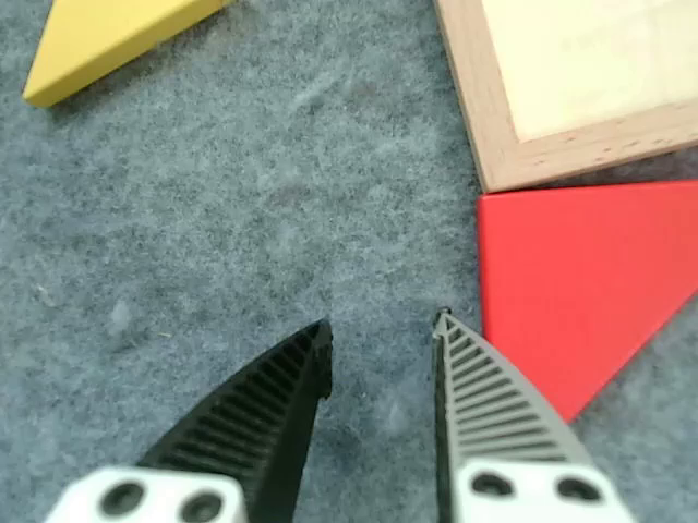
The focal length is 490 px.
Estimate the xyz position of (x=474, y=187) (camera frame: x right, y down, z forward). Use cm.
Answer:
(3.1, -1.9, 12.2)

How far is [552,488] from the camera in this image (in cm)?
7.1

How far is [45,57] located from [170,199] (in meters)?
0.051

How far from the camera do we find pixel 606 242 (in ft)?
0.358

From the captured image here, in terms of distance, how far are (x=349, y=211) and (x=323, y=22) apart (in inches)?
1.99

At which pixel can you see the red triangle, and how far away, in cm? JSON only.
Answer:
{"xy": [577, 284], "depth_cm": 11.0}

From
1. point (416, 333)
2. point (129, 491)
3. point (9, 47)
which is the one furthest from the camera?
point (9, 47)

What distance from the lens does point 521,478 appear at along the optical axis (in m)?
0.072

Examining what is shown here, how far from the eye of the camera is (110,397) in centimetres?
13.5

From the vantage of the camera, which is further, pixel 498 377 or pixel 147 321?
pixel 147 321

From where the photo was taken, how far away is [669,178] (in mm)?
115

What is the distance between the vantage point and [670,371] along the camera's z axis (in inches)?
4.47

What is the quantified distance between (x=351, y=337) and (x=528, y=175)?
0.057 m

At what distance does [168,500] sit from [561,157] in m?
0.102

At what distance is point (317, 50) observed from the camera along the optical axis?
0.129m

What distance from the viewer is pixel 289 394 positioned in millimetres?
98

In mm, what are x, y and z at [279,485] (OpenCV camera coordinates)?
(-12, 39, 87)
